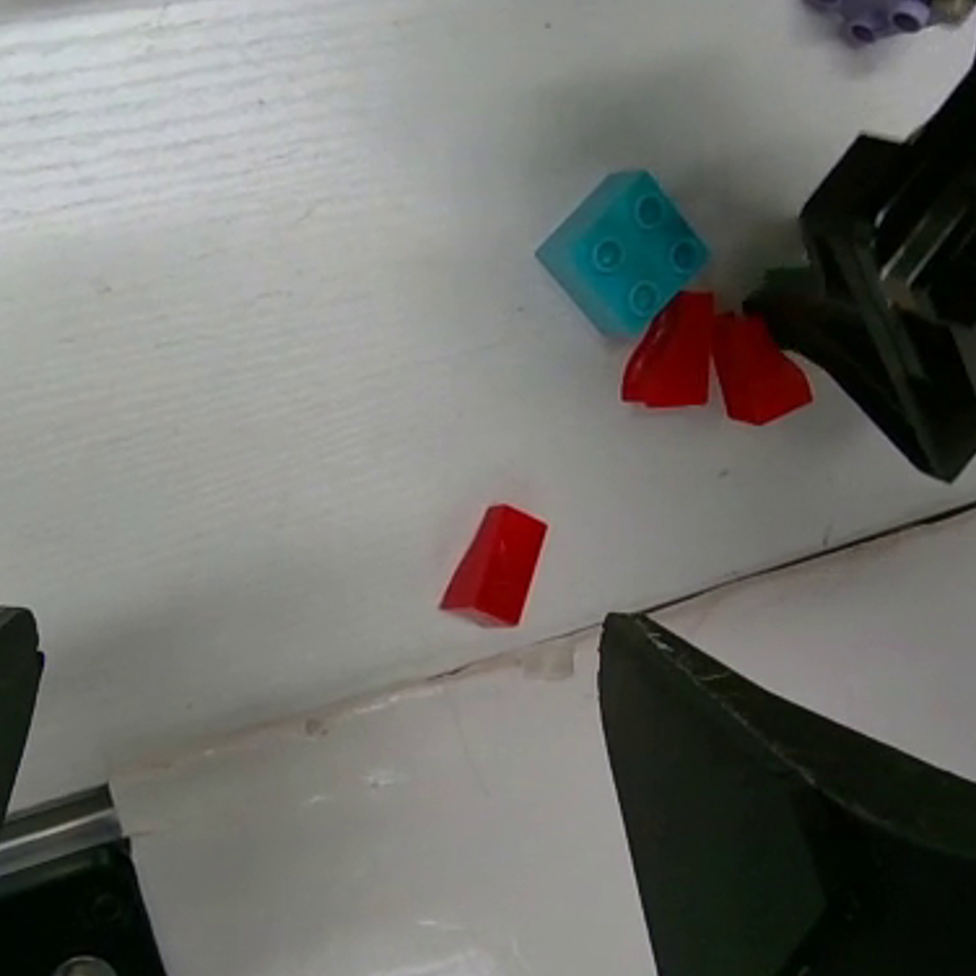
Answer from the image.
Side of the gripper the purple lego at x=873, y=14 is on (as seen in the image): right
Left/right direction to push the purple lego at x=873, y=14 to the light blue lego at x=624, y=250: left.
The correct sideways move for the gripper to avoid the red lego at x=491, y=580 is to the left.
